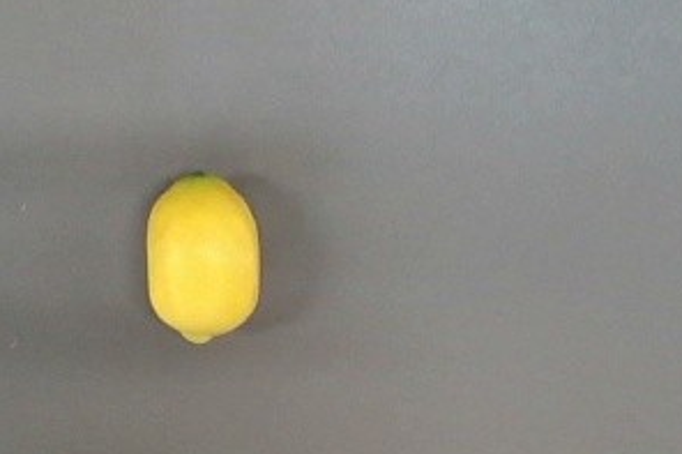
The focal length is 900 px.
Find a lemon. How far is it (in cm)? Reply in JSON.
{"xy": [201, 224], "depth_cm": 45.5}
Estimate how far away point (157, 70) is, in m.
0.492
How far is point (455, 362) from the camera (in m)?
0.529
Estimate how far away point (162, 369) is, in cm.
53.2
